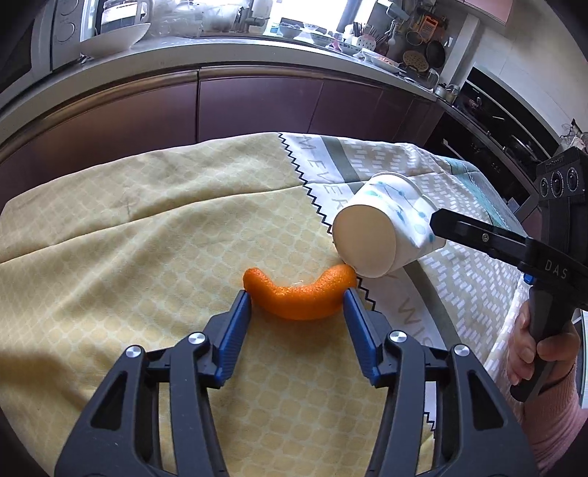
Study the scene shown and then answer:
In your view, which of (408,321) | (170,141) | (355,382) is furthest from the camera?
(170,141)

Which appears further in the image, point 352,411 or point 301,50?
point 301,50

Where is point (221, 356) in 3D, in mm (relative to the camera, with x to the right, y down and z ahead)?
(-27, 42, 70)

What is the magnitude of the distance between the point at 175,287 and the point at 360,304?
10.2 cm

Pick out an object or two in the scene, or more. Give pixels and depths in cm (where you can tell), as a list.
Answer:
- white bowl (114, 40)
- yellow tablecloth (147, 239): 12.7 cm
- curved orange peel (300, 294): 11.7 cm
- oven (472, 160)

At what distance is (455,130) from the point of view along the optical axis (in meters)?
1.03

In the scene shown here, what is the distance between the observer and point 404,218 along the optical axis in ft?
0.46

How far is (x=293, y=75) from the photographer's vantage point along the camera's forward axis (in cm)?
43.2

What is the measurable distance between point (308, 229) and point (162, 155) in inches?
5.92

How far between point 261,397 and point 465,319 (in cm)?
18.9

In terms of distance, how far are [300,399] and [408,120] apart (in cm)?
130.4

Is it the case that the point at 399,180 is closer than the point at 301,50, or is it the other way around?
the point at 399,180

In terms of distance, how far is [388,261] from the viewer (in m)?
0.13

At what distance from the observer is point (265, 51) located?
0.34m

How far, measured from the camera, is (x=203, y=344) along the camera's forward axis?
71 mm

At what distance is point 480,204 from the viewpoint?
321mm

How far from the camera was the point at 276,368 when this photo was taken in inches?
4.25

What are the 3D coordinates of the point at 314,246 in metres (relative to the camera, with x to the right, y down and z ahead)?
(0.013, 0.006, 0.164)
